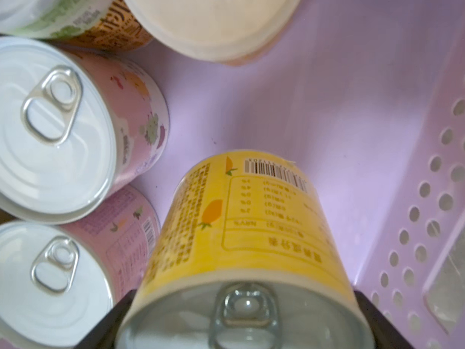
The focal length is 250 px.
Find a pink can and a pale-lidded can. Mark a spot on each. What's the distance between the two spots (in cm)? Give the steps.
Pink can: pixel (51, 276), depth ≈ 13.3 cm
Pale-lidded can: pixel (58, 122), depth ≈ 11.2 cm
Difference across the image ≈ 7.5 cm
Depth difference = 13.3 − 11.2 = 2.1 cm
Straight-line distance = √(difference across the image² + depth difference²) = √(7.5² + 2.1²) = 7.8 cm
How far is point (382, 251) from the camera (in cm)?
17.2
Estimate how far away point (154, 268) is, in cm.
7.2
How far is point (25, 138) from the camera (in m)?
0.115
